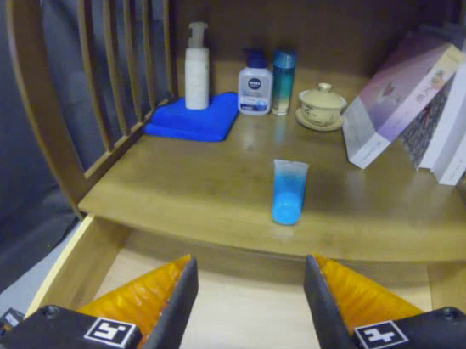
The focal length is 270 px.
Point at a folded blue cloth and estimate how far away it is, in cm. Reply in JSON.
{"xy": [193, 120], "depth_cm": 42.7}
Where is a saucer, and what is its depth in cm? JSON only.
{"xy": [322, 125], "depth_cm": 45.9}
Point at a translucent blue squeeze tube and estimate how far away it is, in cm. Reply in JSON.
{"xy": [289, 193], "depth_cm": 29.1}
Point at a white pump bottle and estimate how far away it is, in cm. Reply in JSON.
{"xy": [196, 68], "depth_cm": 45.3}
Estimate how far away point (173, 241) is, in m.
0.383
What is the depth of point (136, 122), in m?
0.418
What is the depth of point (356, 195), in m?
0.331
